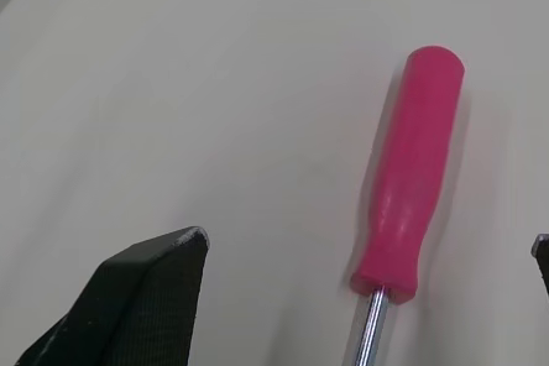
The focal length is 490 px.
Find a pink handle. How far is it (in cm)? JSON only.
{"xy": [408, 178], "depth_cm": 14.8}
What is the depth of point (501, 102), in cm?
17.7
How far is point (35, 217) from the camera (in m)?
0.142
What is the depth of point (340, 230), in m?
0.150
